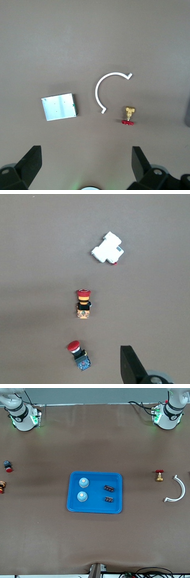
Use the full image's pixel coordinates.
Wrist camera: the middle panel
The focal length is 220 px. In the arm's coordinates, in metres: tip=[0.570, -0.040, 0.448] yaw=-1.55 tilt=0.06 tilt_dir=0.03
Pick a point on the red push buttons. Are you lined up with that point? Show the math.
Red push buttons: at (84, 303)
Spot straight below the gripper: (66, 284)
Error right in the picture ~ 0.048 m
Error up in the picture ~ -0.050 m
Picture right, in the arm's axes = (cos(yaw), sin(yaw)) = (cos(-1.55), sin(-1.55)) = (0.021, -1.000)
Picture up, in the arm's axes = (-sin(yaw), cos(yaw)) = (1.000, 0.021)
Move = error right * picture right + error up * picture up = 0.048 * (0.021, -1.000) + (-0.050) * (1.000, 0.021) = (-0.049, -0.049) m
New position = tip + move = (0.570, -0.040) + (-0.049, -0.049) = (0.521, -0.089) m
Distance to move = sqrt((-0.049)**2 + (-0.049)**2) = 0.069 m
Lined up (within 0.02 m)? 0.069 >= 0.02, so no
